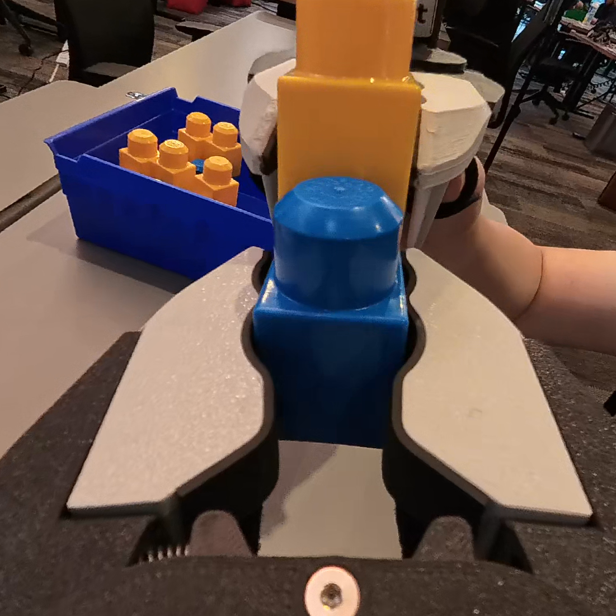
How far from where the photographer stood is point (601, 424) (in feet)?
0.240

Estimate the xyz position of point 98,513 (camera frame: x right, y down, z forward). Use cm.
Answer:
(-2.8, 2.7, 6.5)

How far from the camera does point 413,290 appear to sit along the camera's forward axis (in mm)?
107

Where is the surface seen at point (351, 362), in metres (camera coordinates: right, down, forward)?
(0.010, 0.011, 0.096)

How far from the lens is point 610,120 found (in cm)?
351.8

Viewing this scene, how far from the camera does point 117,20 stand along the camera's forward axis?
4.138ft

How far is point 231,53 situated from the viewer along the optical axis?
116.4cm

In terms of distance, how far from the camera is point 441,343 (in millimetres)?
91

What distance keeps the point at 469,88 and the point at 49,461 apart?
164mm

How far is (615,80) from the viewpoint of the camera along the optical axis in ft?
14.893

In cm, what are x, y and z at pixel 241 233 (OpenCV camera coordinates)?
(-5.3, -6.6, 38.6)

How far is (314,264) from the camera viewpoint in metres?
0.086

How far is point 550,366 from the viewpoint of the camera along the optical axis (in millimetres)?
84
